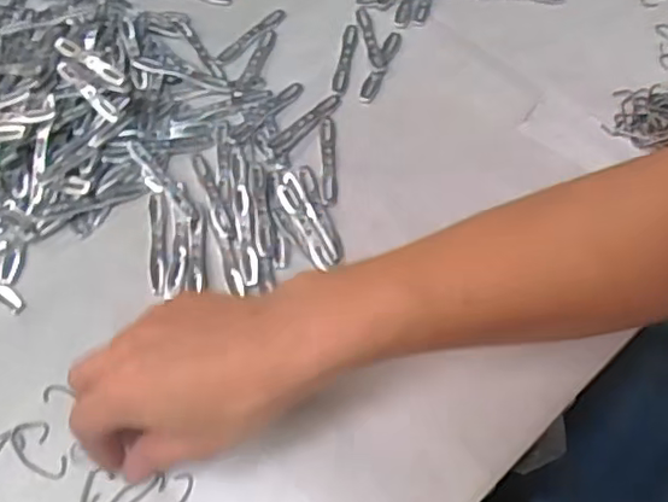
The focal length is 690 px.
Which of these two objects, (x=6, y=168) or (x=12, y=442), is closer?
(x=12, y=442)

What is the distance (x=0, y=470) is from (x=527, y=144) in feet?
1.17

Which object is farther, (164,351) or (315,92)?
(315,92)

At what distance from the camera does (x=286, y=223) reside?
0.41m

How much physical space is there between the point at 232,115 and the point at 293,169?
0.200 feet

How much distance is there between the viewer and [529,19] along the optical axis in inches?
19.91

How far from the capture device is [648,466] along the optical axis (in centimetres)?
46.4

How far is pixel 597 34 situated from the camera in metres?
0.50

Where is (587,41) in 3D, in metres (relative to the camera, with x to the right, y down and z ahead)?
(0.180, -0.149, 0.493)

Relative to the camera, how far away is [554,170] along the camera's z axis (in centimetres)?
43.7

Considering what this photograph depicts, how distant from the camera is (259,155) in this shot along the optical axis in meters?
0.44

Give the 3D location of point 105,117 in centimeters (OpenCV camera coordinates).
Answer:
(-14.2, -8.3, 43.2)

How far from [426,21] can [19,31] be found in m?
0.29

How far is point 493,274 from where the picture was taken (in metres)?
0.28

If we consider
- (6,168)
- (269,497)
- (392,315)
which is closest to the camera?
(392,315)

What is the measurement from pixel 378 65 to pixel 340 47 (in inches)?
1.23

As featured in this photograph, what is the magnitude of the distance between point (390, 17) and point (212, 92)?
0.479 feet

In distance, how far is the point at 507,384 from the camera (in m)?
0.36

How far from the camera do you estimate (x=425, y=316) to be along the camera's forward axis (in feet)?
0.92

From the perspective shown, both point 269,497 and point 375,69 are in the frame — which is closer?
point 269,497

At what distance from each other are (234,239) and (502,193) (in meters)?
0.17

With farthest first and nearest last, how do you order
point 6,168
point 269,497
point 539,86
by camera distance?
point 539,86 > point 6,168 > point 269,497

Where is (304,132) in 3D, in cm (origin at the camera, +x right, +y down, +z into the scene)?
(-1.9, -7.7, 45.1)
